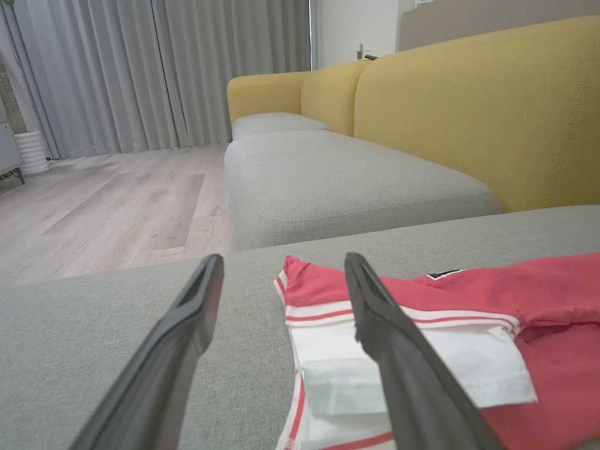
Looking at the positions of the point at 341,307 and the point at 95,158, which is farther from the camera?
the point at 95,158

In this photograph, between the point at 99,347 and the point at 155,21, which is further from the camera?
the point at 155,21

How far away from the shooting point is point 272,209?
625mm

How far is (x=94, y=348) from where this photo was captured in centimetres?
23.5

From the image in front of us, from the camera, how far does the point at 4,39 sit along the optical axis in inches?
99.91

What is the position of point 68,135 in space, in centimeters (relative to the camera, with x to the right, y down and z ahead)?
(-245.3, -95.1, 307.4)

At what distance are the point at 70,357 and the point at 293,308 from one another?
185mm

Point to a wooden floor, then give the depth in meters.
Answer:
[101,206], 1.678 meters

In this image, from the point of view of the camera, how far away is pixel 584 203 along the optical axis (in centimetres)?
64.3

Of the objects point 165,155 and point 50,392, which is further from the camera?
point 165,155

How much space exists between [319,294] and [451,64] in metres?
0.91

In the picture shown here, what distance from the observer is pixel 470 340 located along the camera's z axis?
197mm

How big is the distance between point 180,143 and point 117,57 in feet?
3.25

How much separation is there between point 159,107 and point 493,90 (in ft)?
10.71

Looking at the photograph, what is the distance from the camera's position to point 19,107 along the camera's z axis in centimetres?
253.8

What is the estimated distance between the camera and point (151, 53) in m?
2.99

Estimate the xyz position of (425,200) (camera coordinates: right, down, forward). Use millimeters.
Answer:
(257, -49, 640)

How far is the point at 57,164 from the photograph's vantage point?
2.87 meters
